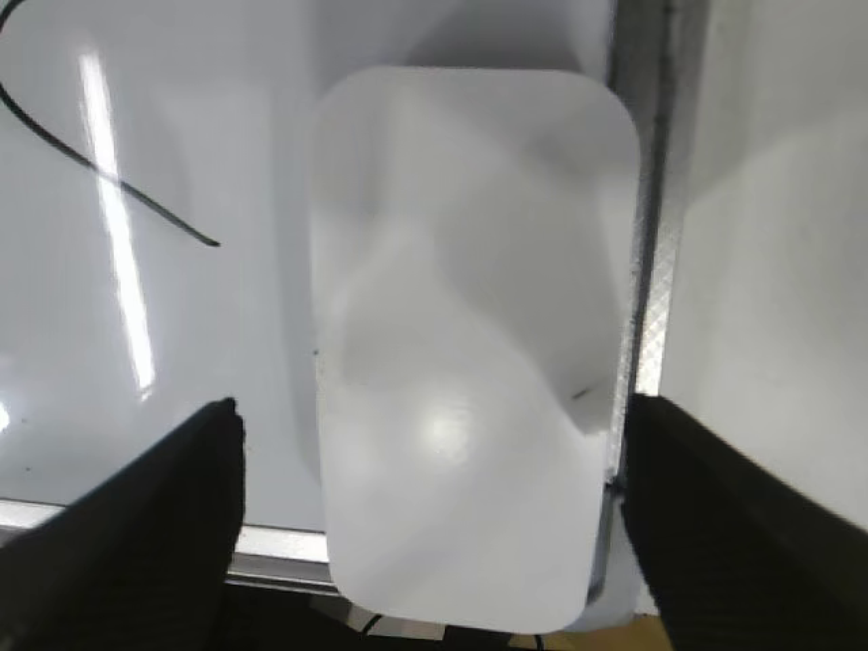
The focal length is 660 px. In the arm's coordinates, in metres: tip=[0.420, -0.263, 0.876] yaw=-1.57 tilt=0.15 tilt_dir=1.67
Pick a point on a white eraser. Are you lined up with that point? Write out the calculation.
White eraser: at (468, 341)
Spot straight below the gripper: (441, 391)
Gap right in the image ≈ 0.005 m
Gap up in the image ≈ 0.011 m
Image right, in the arm's axes = (cos(yaw), sin(yaw)) = (cos(-1.57), sin(-1.57)) = (0.001, -1.000)
Image up, in the arm's axes = (-sin(yaw), cos(yaw)) = (1.000, 0.001)
Move = gap right × image right + gap up × image up = 0.005 × (0.001, -1.000) + 0.011 × (1.000, 0.001) = (0.011, -0.005) m
New position = tip + move = (0.420, -0.263) + (0.011, -0.005) = (0.431, -0.268) m
Length of the move = √(0.011² + (-0.005)²) = 0.012 m
Lined up (within 0.02 m)? 0.012 < 0.02, so yes
